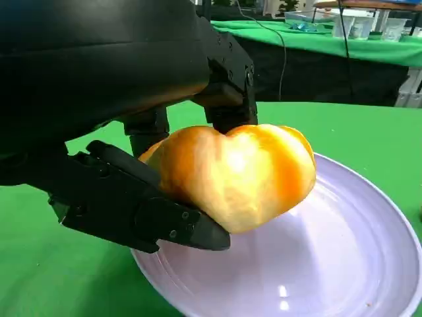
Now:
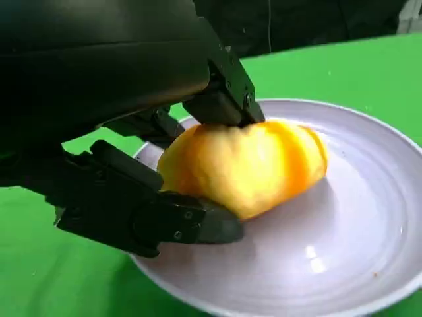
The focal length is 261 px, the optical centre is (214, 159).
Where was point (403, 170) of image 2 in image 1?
[387, 229]
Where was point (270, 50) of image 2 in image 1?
[280, 99]
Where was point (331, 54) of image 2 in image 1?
[335, 113]
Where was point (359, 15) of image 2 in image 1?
[364, 82]
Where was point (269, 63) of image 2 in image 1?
[277, 110]
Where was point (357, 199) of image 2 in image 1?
[342, 249]
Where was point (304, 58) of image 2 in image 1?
[310, 111]
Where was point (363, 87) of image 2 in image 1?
[360, 148]
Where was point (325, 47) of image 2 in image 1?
[330, 105]
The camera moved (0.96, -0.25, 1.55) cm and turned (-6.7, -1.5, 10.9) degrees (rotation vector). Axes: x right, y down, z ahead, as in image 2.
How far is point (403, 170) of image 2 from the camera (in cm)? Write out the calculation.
Same point in image 1: (387, 229)
Lens distortion: small
Corrected for the turn = (387, 229) rotated by (6.7, 1.5, -10.9) degrees = (401, 164)
Parallax in y = 164 − 170 = -6 px, too small to triangulate
Depth ≈ 16.9 cm
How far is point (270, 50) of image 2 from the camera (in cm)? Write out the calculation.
Same point in image 1: (280, 99)
Lens distortion: small
Corrected for the turn = (280, 99) rotated by (6.7, 1.5, -10.9) degrees = (274, 53)
Parallax in x = 274 − 270 = 4 px, too small to triangulate
Depth ≈ 75.7 cm
